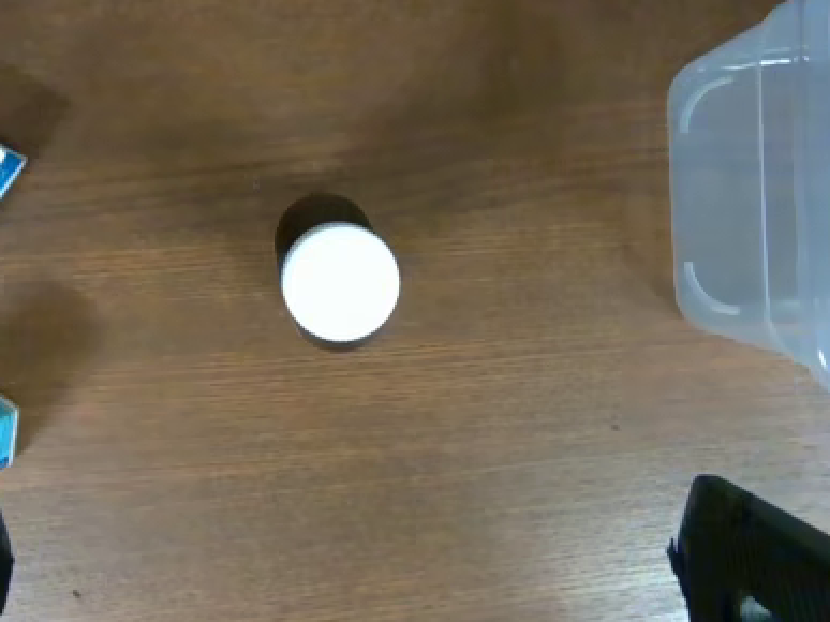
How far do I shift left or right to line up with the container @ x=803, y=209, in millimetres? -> Right 131 millimetres
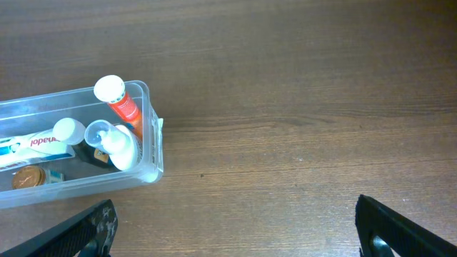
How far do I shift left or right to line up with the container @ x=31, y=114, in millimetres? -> Left 295 millimetres
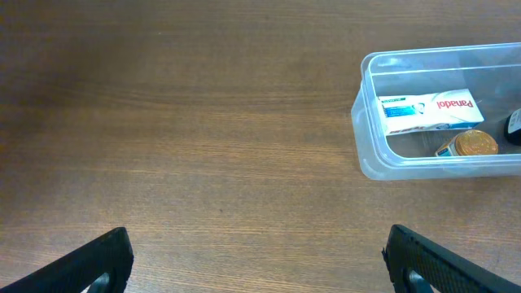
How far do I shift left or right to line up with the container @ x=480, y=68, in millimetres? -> Right 266 millimetres
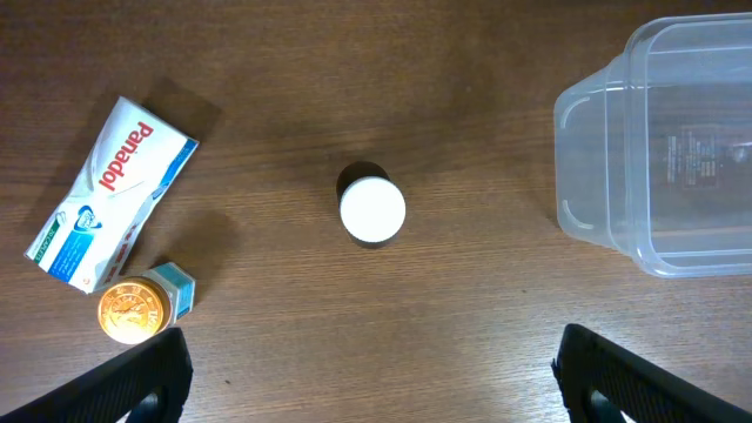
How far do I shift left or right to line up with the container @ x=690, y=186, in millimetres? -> Right 247 millimetres
